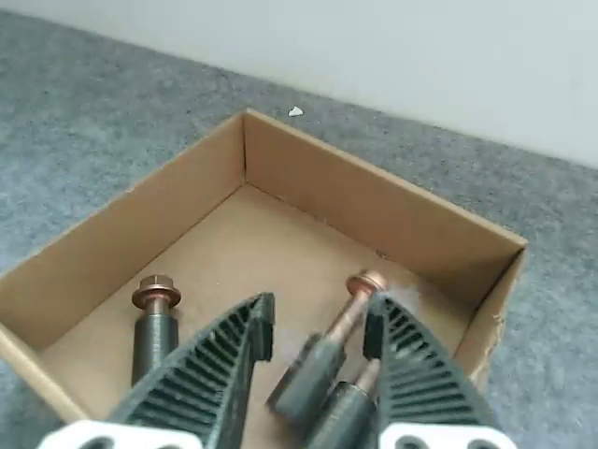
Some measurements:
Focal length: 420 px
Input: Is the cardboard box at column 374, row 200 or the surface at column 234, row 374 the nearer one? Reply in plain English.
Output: Looks like the surface at column 234, row 374.
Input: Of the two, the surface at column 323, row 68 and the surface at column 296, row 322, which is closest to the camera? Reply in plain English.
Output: The surface at column 296, row 322 is nearer.
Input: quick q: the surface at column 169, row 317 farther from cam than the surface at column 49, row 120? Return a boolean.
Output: false
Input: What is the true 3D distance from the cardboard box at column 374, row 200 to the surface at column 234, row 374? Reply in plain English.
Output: Around 5.3 inches.
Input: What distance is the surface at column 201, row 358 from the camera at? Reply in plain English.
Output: 3.8 inches or so.
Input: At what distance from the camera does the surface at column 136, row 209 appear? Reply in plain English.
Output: About 7.5 inches.
